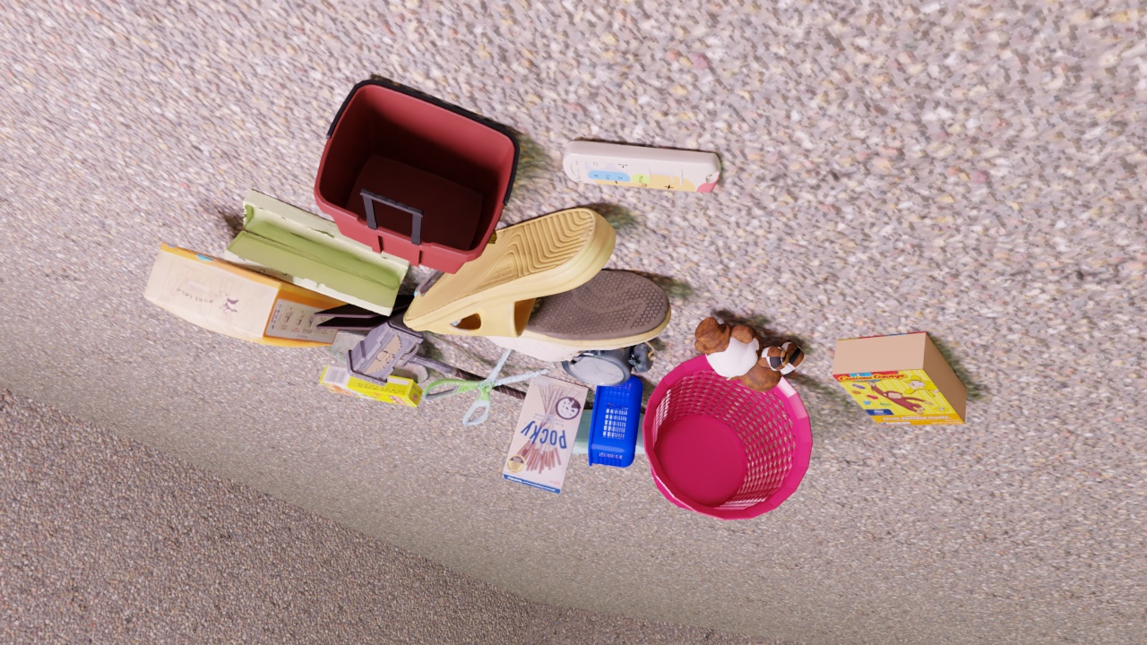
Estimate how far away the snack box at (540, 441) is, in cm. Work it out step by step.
Edges: (560, 380), (531, 486)
True size parallel to the image plane ≈ 14.9 cm
Size in the image = sqrt((560 - 531)^2 + (486 - 380)^2) = 110 px
Focal length ≈ 820 px
Distance from the camera = focal length * true size / size in the image = 820 * 14.9 / 110 = 111.1 cm
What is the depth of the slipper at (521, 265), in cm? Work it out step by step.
Edges: (438, 333), (595, 211)
True size parallel to the image plane ≈ 19.3 cm
Size in the image = sqrt((595 - 438)^2 + (333 - 211)^2) = 199 px
Distance from the camera = focal length * true size / size in the image = 820 * 19.3 / 199 = 79.5 cm
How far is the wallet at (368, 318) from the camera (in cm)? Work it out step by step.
Edges: (314, 314), (414, 296)
True size parallel to the image plane ≈ 11.9 cm
Size in the image = sqrt((414 - 314)^2 + (314 - 296)^2) = 102 px
Distance from the camera = focal length * true size / size in the image = 820 * 11.9 / 102 = 95.7 cm
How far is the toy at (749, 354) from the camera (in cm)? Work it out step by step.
Edges: (696, 328), (800, 364)
True size parallel to the image plane ≈ 11.4 cm
Size in the image = sqrt((800 - 696)^2 + (364 - 328)^2) = 110 px
Distance from the camera = focal length * true size / size in the image = 820 * 11.4 / 110 = 85.0 cm
